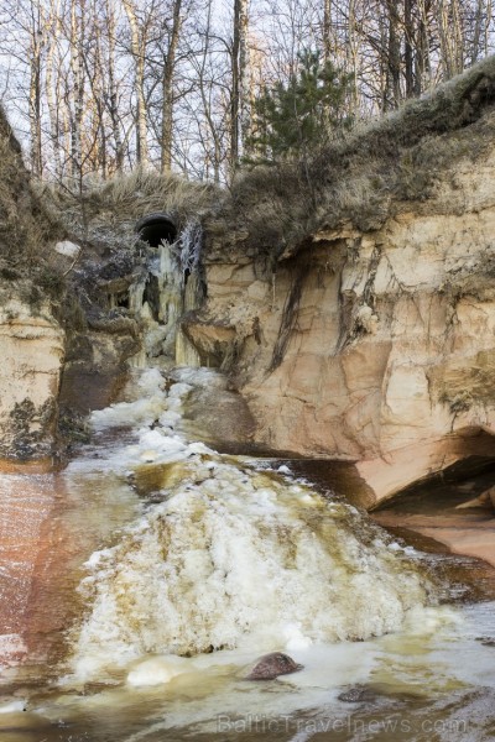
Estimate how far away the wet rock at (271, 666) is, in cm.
420.3
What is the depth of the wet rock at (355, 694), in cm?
379.1
